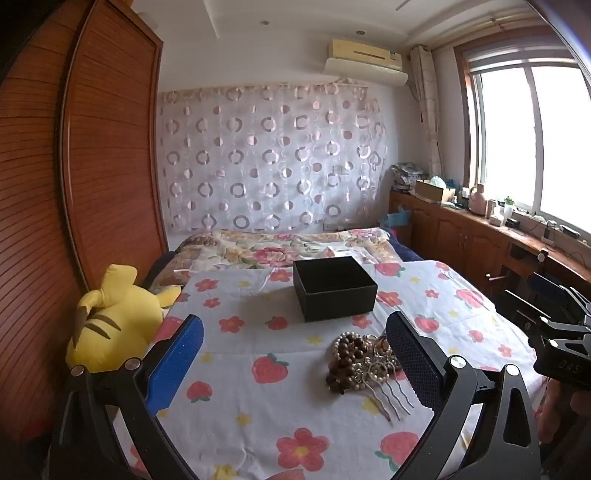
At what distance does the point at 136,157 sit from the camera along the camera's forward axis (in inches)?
34.09

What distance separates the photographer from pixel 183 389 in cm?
22.9

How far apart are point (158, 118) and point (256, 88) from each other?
1.011 meters

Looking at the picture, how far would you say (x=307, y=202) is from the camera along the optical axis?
2.210 meters

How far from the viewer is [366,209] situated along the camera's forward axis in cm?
228.8

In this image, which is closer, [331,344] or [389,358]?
[389,358]

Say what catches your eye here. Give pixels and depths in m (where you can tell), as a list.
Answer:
- wooden wardrobe [74,191]
- floral quilt [280,247]: 1.378 m
- black box [335,288]
- yellow plush toy [113,321]: 0.450 m

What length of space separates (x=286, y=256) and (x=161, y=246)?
76.8cm

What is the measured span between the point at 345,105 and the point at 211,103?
1300 mm

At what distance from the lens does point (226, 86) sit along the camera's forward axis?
5.477 ft

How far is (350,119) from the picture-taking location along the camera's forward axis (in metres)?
1.926

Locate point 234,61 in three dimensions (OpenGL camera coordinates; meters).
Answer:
(-0.587, 1.845, -1.577)

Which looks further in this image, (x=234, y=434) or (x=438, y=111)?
(x=438, y=111)

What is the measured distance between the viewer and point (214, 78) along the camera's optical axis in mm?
1620

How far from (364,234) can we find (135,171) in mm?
1447

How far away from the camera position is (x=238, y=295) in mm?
441

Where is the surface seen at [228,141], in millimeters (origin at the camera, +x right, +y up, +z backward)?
(-625, 1019, -1885)
